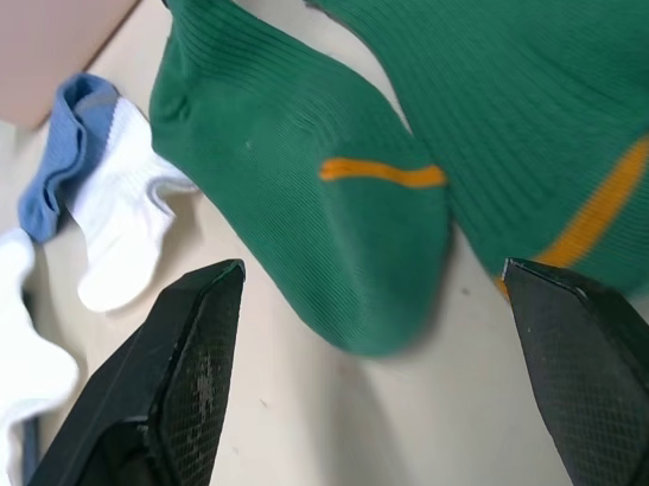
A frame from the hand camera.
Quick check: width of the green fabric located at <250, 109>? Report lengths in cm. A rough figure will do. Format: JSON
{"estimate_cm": 8}

